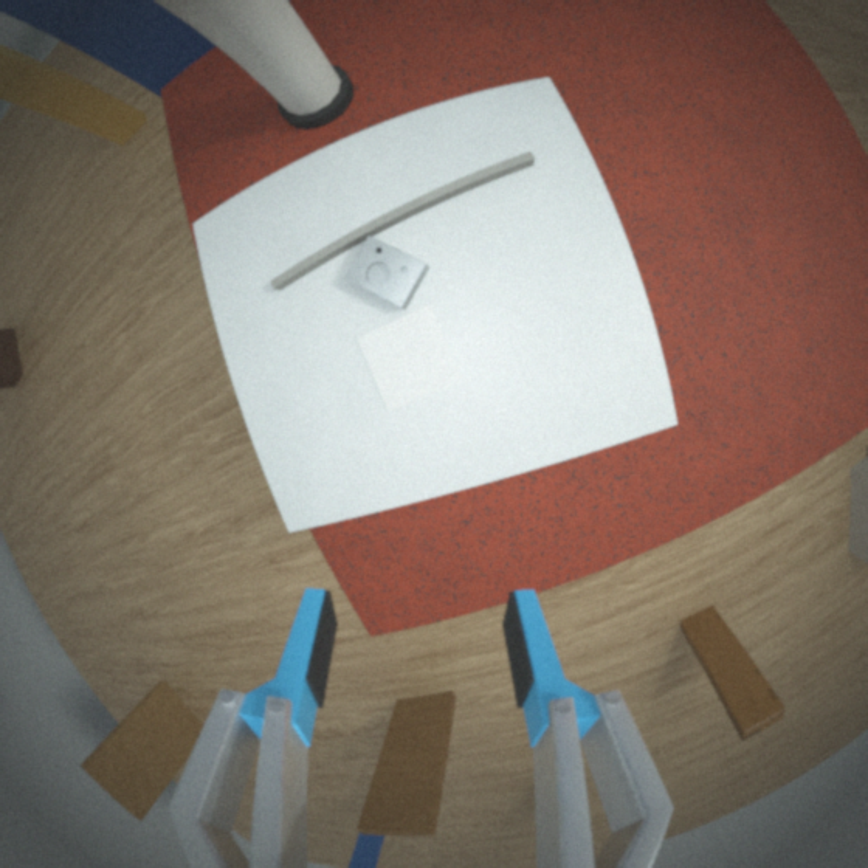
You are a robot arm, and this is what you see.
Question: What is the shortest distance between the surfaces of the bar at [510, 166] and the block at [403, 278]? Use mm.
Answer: 5 millimetres

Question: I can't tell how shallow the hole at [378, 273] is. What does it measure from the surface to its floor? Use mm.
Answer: 6 millimetres

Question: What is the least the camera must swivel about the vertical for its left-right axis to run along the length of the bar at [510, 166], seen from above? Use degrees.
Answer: 25°

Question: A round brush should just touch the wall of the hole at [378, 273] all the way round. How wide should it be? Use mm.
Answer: 24 millimetres

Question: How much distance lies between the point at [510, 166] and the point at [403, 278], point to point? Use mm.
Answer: 154 millimetres

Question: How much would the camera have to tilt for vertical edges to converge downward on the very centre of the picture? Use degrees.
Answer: 14°

